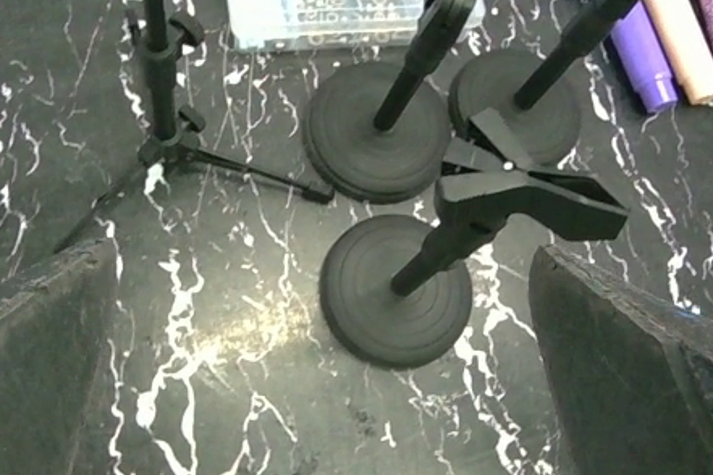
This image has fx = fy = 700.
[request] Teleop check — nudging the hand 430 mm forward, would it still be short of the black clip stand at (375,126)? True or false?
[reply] false
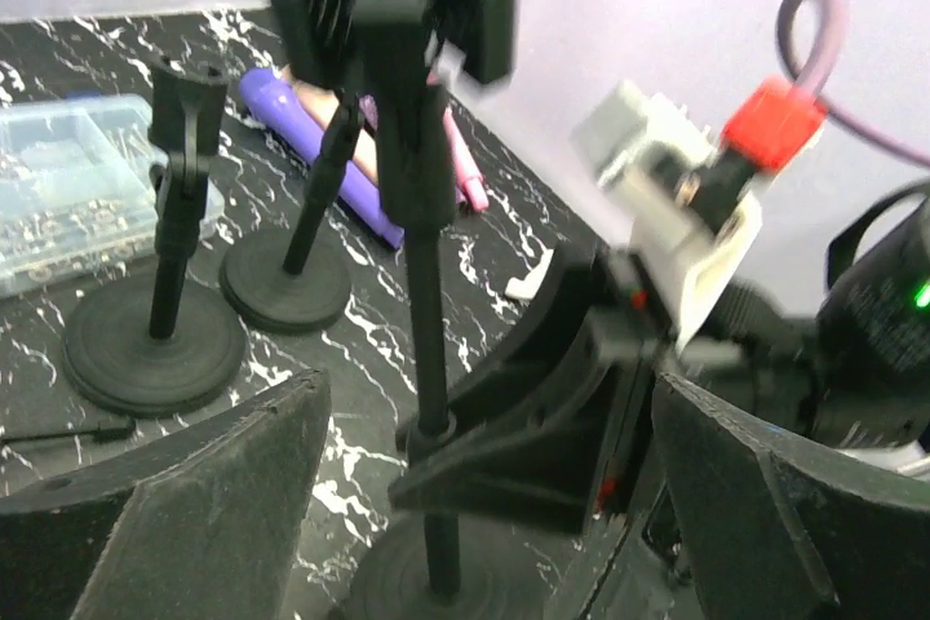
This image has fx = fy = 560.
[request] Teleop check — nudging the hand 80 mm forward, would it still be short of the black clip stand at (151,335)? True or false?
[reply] true
